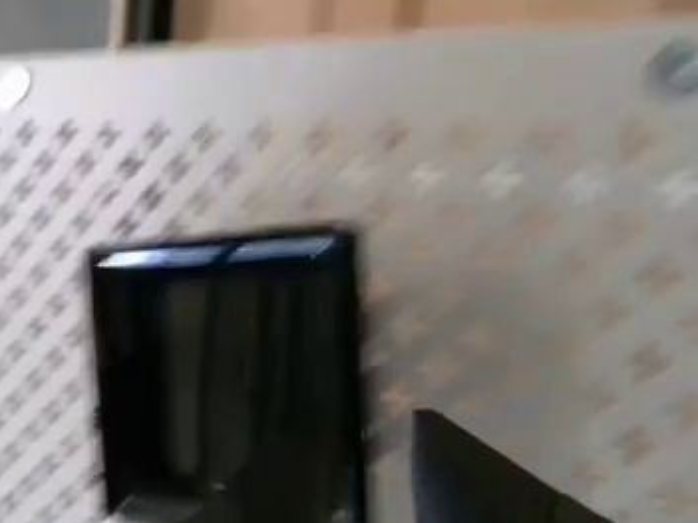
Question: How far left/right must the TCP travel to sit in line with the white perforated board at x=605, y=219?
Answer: right 4.2 centimetres

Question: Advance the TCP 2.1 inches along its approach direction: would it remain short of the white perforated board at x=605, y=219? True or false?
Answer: false

